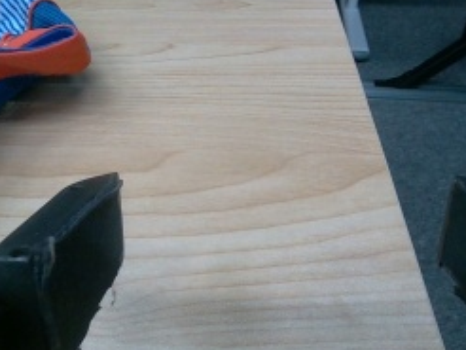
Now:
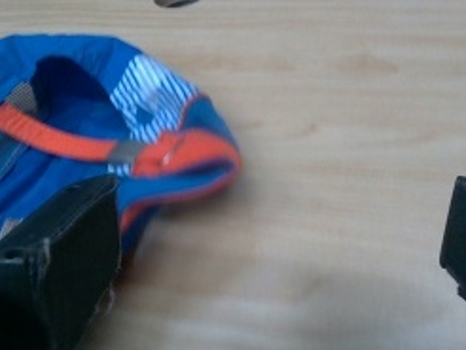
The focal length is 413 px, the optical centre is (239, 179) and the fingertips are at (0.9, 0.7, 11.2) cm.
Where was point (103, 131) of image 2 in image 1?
out of view
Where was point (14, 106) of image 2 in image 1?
out of view
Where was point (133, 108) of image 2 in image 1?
out of view
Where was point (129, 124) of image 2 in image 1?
out of view
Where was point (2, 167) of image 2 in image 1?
out of view
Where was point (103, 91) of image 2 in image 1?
out of view
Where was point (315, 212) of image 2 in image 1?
[168, 105]
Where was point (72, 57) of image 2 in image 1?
out of view
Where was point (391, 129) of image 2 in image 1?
[243, 44]
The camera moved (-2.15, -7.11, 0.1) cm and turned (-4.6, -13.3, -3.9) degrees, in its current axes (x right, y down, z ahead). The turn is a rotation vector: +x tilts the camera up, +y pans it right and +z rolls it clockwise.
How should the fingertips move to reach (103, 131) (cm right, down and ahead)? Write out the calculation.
Match in image 1: out of view, so can't triangulate
Estimated depth ≈ 24.6 cm
Right of the camera = (x − centre x) × depth ÷ focal length = (103 − 239) × 24.6 ÷ 413 = -8.1 cm
Down from the camera = (y − centre y) × depth ÷ focal length = (131 − 179) × 24.6 ÷ 413 = -2.9 cm
From the fingertips = (right, down, depth) − fingertips = (-8.1, -2.9, 24.6) − (0.9, 0.7, 11.2) = (-9.0, -3.6, 13.4) cm
Would the fingertips close on that exact spot? no
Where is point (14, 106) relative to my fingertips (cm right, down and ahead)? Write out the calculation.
Match in image 1: out of view, so can't triangulate
Estimated depth ≈ 23.3 cm
Right of the camera = (x − centre x) × depth ÷ focal length = (14 − 239) × 23.3 ÷ 413 = -12.7 cm
Down from the camera = (y − centre y) × depth ÷ focal length = (106 − 179) × 23.3 ÷ 413 = -4.1 cm
From the fingertips = (right, down, depth) − fingertips = (-12.7, -4.1, 23.3) − (0.9, 0.7, 11.2) = (-13.6, -4.8, 12.1) cm
Would the fingertips close on that exact spot? no
